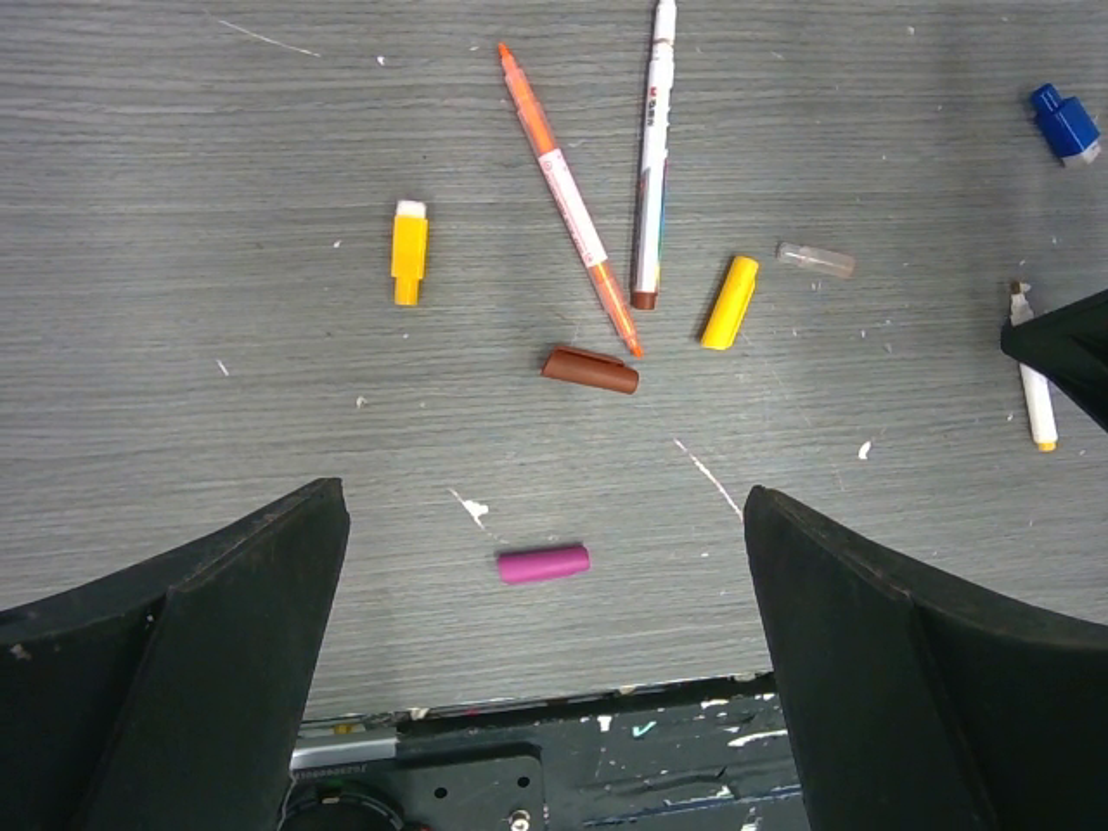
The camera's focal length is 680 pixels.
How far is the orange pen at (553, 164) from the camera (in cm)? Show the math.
Physical size ≈ 13.6 cm
Edges: (500, 46), (639, 356)
Size in pixels = √((639 - 500)² + (356 - 46)²) = 340 px
Depth = focal length × physical size / size in pixels = 680 × 13.6 / 340 = 27.2 cm
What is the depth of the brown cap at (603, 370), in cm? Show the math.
Physical size ≈ 4.0 cm
Edges: (547, 359), (637, 378)
Size in pixels = √((637 - 547)² + (378 - 359)²) = 92 px
Depth = focal length × physical size / size in pixels = 680 × 4.0 / 92 = 29.6 cm
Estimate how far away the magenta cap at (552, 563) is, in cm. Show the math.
Physical size ≈ 4.1 cm
Edges: (499, 569), (589, 560)
Size in pixels = √((589 - 499)² + (569 - 560)²) = 90 px
Depth = focal length × physical size / size in pixels = 680 × 4.1 / 90 = 31.0 cm
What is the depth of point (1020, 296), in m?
0.32
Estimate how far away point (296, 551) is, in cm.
11.8
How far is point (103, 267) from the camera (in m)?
0.26
